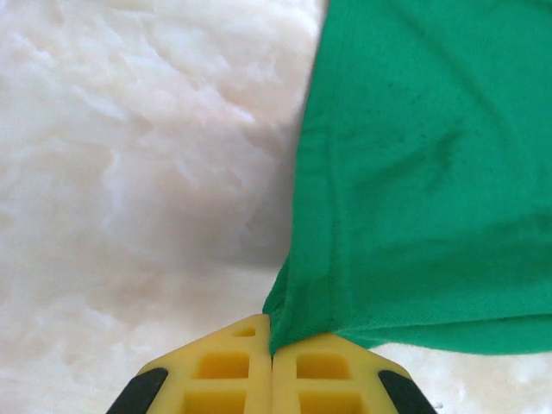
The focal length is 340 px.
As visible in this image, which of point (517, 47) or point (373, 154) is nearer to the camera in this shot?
point (373, 154)

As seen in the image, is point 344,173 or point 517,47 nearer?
point 344,173

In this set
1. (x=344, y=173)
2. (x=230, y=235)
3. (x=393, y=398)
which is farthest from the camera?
(x=344, y=173)

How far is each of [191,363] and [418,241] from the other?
0.531 feet

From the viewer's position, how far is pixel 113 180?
163mm

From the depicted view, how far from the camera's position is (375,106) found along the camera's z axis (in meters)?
0.21

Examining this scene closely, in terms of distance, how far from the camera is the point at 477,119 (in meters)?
0.22

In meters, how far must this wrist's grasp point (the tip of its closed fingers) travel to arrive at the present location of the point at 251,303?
0.07

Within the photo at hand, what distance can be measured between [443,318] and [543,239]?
3.73 inches

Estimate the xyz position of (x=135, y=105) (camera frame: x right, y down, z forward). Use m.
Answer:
(-0.069, -0.054, 0.174)

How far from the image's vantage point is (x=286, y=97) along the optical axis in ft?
0.65

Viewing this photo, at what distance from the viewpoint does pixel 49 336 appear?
142mm

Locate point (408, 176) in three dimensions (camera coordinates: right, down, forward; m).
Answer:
(0.082, -0.020, 0.202)

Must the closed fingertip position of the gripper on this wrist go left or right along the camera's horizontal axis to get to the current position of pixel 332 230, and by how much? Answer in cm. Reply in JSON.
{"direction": "right", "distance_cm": 3.1}

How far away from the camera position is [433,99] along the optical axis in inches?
8.61

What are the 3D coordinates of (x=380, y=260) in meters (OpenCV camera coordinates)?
(0.058, 0.027, 0.179)

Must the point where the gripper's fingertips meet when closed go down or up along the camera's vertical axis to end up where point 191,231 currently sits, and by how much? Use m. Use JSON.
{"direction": "up", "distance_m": 0.024}

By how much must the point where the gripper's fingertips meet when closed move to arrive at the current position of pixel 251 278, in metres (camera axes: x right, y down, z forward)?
(-0.010, 0.000, 0.075)

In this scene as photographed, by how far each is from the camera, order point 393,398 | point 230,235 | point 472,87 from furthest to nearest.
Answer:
point 472,87 → point 230,235 → point 393,398

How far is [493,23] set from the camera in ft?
0.81

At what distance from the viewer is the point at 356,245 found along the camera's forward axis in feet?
0.59

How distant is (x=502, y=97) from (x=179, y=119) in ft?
0.70

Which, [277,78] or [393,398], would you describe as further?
[277,78]

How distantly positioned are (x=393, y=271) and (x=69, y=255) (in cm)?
15.8

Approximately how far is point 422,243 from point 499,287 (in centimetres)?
5.1

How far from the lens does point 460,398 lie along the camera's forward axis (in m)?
0.18

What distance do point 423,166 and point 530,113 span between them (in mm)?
98
